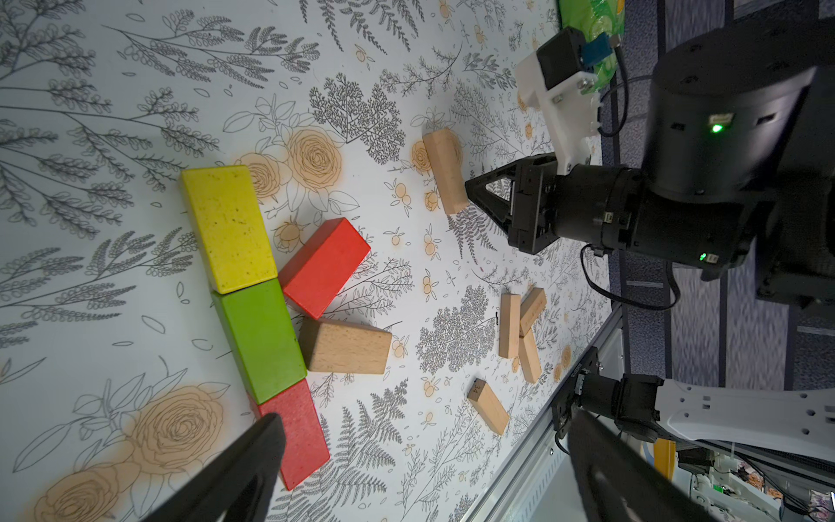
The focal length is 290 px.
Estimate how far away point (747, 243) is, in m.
0.167
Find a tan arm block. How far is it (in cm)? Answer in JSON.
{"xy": [529, 356], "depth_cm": 40.0}
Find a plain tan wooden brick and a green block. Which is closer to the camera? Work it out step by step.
Plain tan wooden brick: pixel (340, 346), depth ≈ 19.5 cm
Green block: pixel (253, 314), depth ≈ 15.9 cm
Depths: 15.9 < 19.5
Answer: green block
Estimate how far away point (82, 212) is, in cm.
13.6
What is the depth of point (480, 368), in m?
0.349
